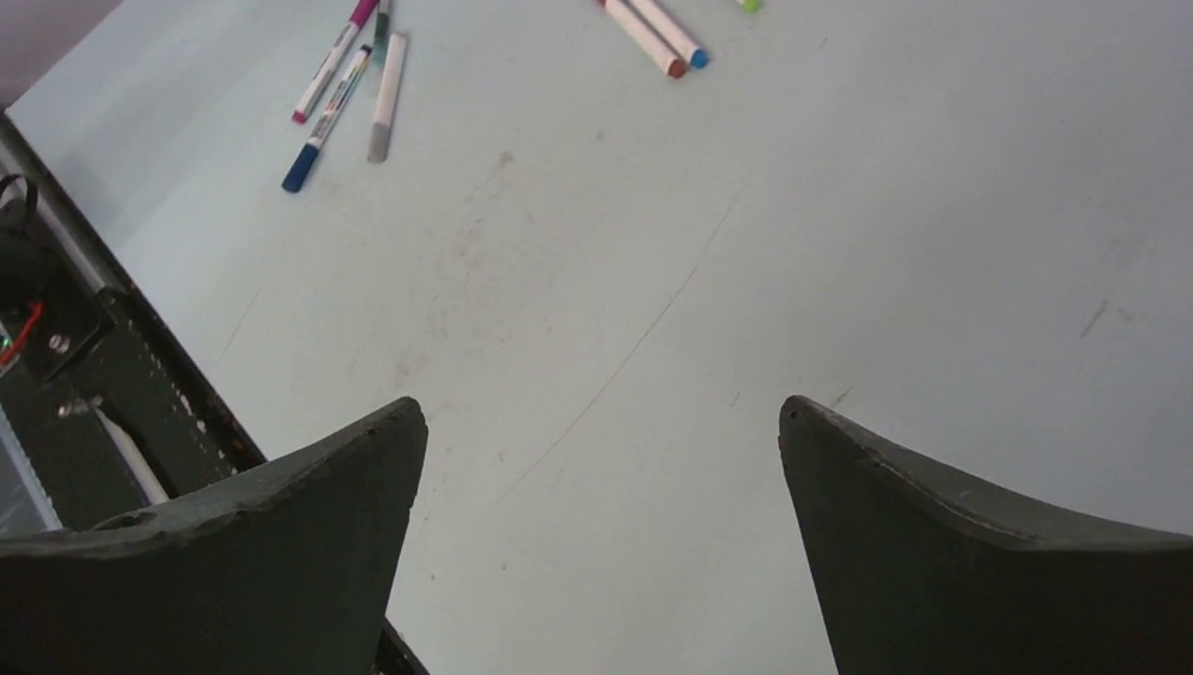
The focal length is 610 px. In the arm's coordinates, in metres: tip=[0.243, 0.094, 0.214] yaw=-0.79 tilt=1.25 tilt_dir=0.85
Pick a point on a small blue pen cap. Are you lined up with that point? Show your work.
Small blue pen cap: pixel (296, 176)
Spot straight below the gripper: (687, 497)
Gap right in the picture: about -0.292 m
Gap up in the picture: about 0.253 m
Picture right, in the arm's axes = (cos(yaw), sin(yaw)) = (cos(-0.79), sin(-0.79)) = (0.704, -0.710)
Picture up, in the arm's axes = (-sin(yaw), cos(yaw)) = (0.710, 0.704)
Move = gap right * picture right + gap up * picture up = -0.292 * (0.704, -0.710) + 0.253 * (0.710, 0.704) = (-0.026, 0.385) m
Target = tip + move = (0.243, 0.094) + (-0.026, 0.385) = (0.217, 0.479) m
Length of the move = sqrt((-0.026)^2 + 0.385^2) = 0.386 m
Lined up (within 0.02 m)? 0.386 >= 0.02, so no
